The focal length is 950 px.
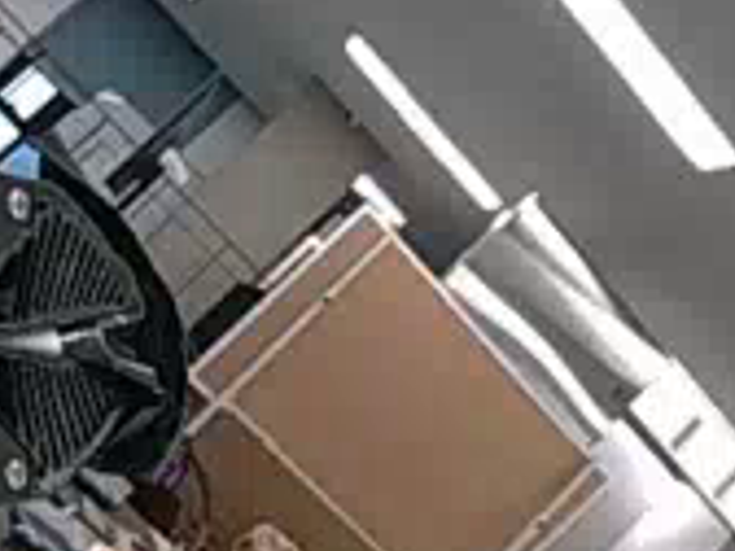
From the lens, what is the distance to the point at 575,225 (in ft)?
15.32

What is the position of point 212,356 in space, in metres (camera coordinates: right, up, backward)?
(-0.547, -0.294, -3.425)

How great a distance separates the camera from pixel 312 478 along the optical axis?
11.396 ft

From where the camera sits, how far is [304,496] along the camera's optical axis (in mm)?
3454

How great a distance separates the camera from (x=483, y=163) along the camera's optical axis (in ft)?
16.57

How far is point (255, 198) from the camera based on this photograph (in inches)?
237.38

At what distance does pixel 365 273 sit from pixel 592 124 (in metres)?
1.09

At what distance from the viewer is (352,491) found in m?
3.49

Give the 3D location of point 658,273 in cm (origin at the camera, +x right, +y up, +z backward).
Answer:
(133.9, 0.8, -429.2)

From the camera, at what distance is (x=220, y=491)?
11.149 ft

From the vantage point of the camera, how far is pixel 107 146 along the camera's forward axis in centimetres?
670.0

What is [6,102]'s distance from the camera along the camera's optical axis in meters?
6.59

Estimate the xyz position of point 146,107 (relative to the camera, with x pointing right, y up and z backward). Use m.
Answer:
(-1.526, 1.166, -6.827)

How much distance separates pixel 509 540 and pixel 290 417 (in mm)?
975

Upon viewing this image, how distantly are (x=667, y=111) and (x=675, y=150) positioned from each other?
0.30m
